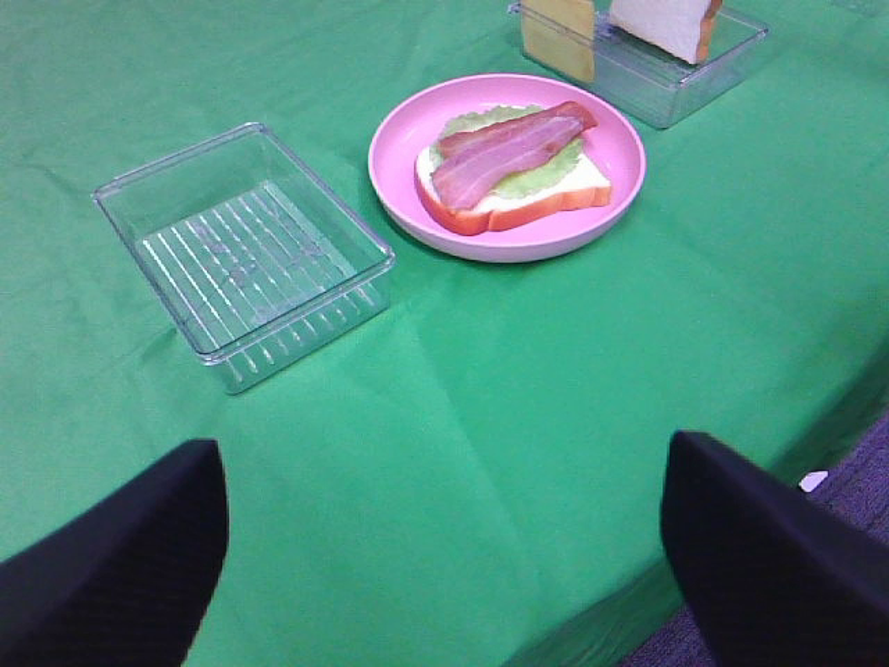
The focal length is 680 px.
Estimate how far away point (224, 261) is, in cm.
50.1
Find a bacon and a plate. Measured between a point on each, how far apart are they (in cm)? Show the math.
Bacon: pixel (497, 153), depth: about 52.6 cm
Plate: pixel (414, 124), depth: about 57.5 cm
Gap across the image: about 7.5 cm
Depth gap = 57.5 - 52.6 = 4.9 cm
Distance = sqrt(gap across the image^2 + depth gap^2) = sqrt(7.5^2 + 4.9^2) = 9.0 cm
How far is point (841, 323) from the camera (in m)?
0.450
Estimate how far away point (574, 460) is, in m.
0.390
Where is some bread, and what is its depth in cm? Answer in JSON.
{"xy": [677, 27], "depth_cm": 63.9}
